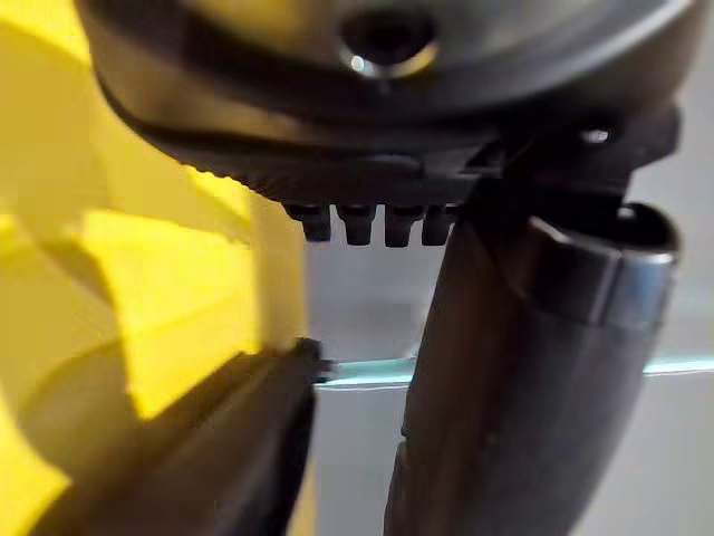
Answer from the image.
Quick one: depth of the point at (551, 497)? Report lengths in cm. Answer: 5.7 centimeters
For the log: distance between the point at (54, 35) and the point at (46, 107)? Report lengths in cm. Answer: 2.1 centimeters
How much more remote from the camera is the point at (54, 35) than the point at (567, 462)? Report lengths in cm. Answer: 3.6 centimeters
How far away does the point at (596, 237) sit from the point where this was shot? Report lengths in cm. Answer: 4.6 centimeters
